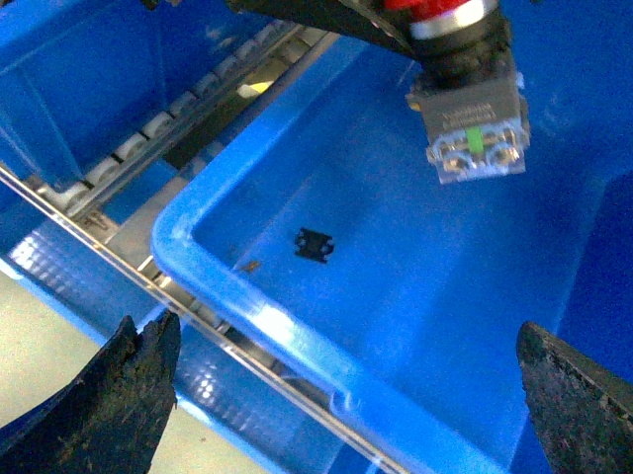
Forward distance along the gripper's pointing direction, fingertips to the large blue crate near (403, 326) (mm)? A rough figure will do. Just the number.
196
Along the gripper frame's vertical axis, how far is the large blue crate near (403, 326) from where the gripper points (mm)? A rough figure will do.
176 down
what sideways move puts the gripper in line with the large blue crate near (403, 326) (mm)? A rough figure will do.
70 right
